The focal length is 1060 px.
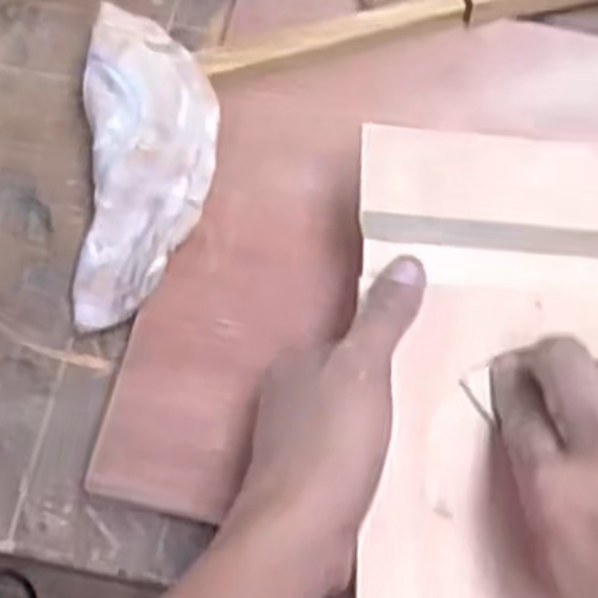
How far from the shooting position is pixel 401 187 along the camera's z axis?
1.609 ft

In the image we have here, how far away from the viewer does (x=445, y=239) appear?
49.7cm

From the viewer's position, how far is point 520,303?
1.553 ft

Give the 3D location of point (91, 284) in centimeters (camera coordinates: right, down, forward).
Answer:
(-10.4, -0.8, 53.6)

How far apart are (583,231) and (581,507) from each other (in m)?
0.166

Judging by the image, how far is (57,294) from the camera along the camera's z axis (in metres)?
0.547

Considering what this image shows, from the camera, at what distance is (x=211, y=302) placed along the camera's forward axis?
530 mm

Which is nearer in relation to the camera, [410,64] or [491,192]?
[491,192]

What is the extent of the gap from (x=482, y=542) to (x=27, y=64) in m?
0.360

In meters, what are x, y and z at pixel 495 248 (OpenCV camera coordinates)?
(0.093, -0.024, 0.500)

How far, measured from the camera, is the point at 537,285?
48.3 centimetres

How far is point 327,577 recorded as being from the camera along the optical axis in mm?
421

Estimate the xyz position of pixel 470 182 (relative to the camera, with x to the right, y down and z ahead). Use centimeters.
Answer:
(8.1, -5.5, 49.5)

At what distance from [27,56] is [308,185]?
0.183m

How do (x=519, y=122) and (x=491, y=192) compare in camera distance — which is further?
(x=519, y=122)

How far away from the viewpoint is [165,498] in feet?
1.661

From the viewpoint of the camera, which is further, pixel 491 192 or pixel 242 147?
pixel 242 147

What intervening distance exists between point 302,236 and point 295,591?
0.652 feet

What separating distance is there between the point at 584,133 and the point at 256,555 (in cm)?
30.8

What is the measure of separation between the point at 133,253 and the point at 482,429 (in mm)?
197

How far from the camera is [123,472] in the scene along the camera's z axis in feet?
1.658
